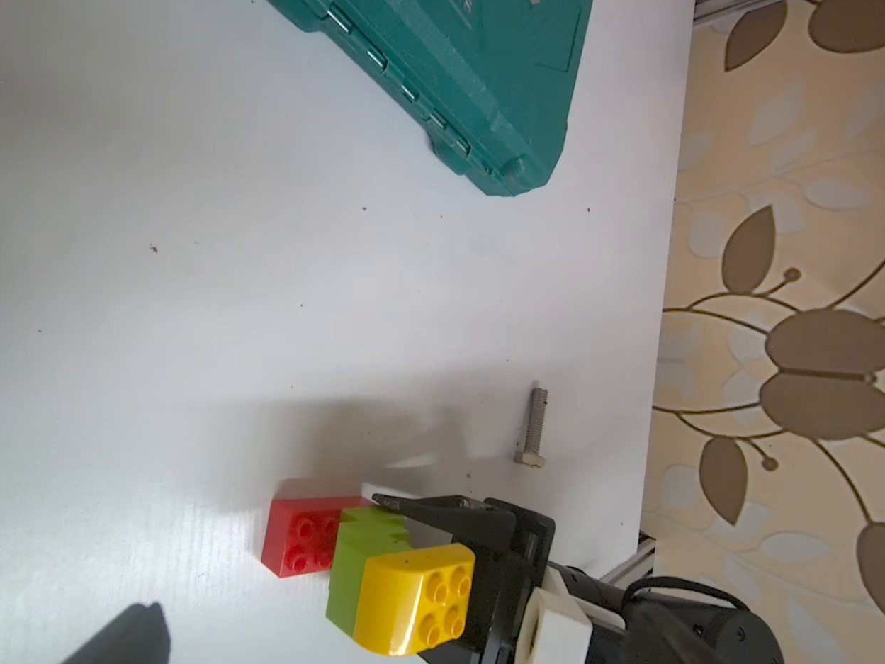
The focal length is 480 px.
The distance from the fingertips to the bolt is 0.332m.
